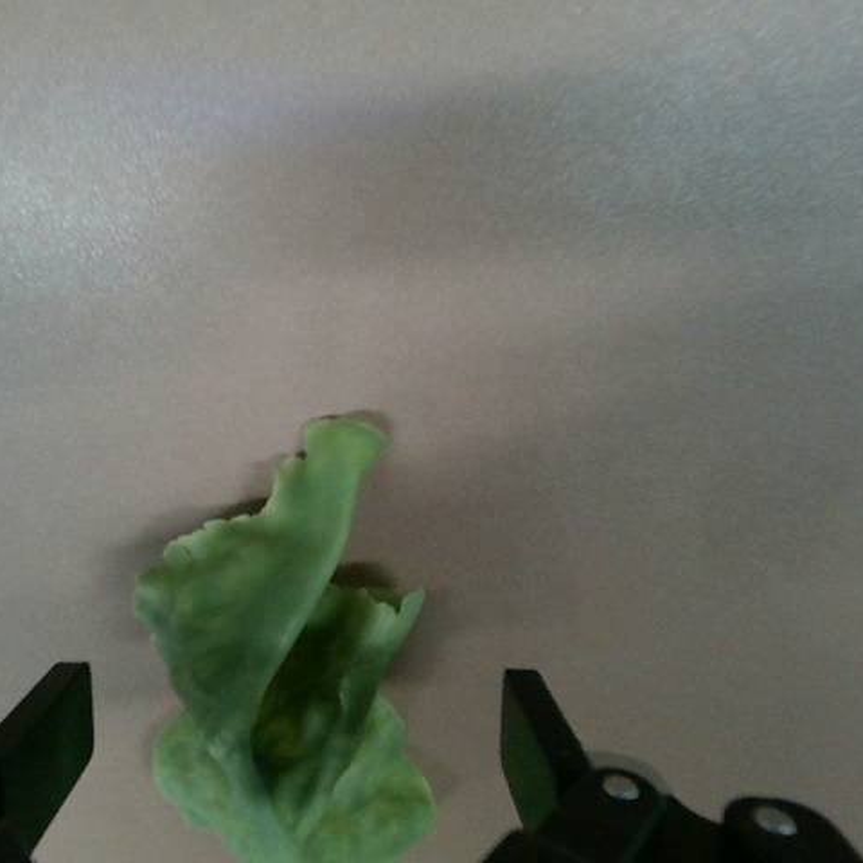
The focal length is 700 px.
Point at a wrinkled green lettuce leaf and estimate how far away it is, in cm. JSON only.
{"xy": [283, 756], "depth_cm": 15.0}
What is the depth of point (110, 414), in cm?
16.1
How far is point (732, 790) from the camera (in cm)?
19.5
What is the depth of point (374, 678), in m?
0.152
